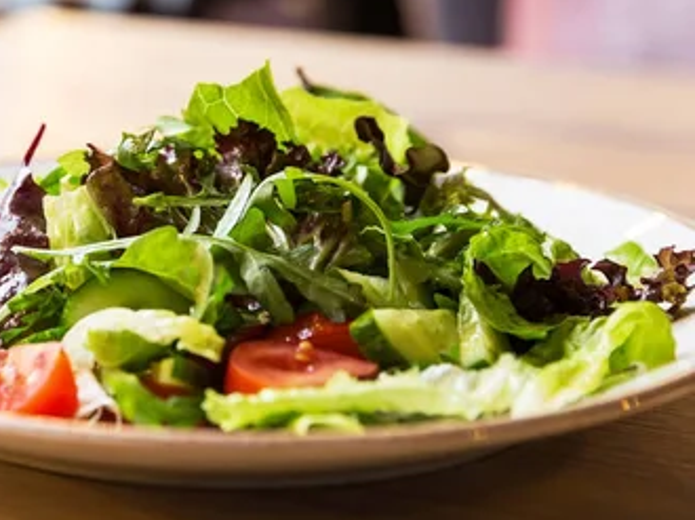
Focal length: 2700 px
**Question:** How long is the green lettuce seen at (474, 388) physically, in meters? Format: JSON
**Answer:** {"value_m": 0.119}

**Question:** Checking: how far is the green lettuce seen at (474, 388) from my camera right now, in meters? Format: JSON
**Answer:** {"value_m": 0.688}

